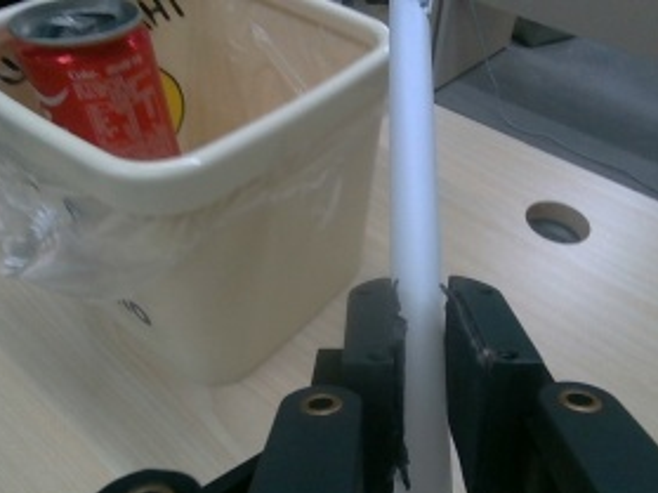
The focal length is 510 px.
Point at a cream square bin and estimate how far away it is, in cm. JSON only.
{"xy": [192, 166], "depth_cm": 16.9}
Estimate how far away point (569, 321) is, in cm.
32.6
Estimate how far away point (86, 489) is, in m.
0.24
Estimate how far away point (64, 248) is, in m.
0.21
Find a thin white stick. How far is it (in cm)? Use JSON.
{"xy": [413, 187], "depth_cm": 11.2}
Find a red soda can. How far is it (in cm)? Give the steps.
Location: (95, 81)
Opposite edges: (40, 100), (158, 66)
Apparent size = √((158 - 40)² + (100 - 66)²) = 123 px
Real size ≈ 5.2 cm
Distance from the camera = focal length · real size / apparent size = 510 · 5.2 / 123 = 21.6 cm
